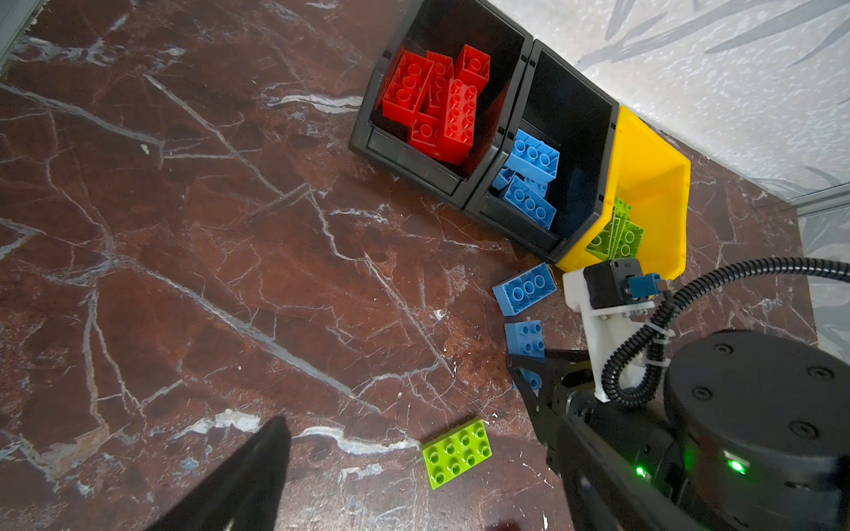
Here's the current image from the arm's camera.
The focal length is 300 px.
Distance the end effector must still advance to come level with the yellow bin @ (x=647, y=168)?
approximately 33 centimeters
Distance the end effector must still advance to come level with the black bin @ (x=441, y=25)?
approximately 33 centimeters
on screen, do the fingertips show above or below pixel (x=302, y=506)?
above
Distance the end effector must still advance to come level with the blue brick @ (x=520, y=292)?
approximately 20 centimeters
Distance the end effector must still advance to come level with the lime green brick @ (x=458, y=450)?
approximately 11 centimeters
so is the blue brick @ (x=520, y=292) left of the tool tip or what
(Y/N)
N
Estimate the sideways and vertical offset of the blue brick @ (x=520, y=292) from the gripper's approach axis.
10 centimeters right, 8 centimeters down
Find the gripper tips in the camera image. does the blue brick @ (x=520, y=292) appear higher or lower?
higher
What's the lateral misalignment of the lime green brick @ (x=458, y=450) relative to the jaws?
3 centimeters right
